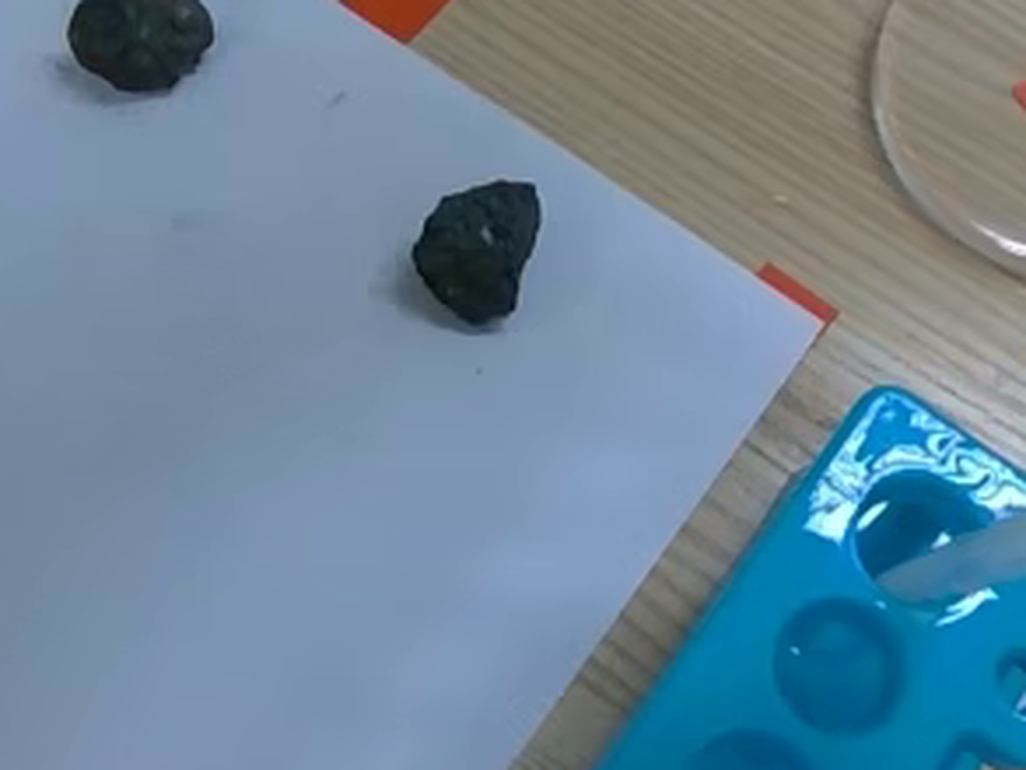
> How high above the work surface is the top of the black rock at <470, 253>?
about 0.7 inches
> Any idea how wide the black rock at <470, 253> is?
about 0.9 inches
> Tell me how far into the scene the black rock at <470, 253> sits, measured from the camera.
about 11.0 inches
